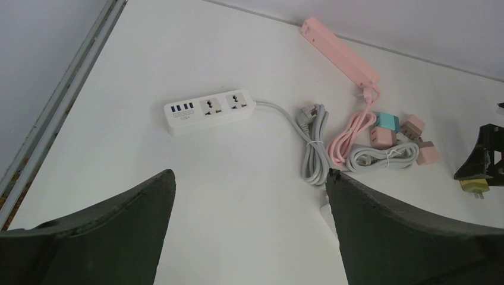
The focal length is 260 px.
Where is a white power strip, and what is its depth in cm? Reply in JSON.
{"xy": [202, 113], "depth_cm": 43.8}
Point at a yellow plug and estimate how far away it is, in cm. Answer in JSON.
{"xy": [475, 186], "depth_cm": 52.3}
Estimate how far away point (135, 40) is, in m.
0.513
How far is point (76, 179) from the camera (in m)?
0.371
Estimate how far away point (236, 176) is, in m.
0.431
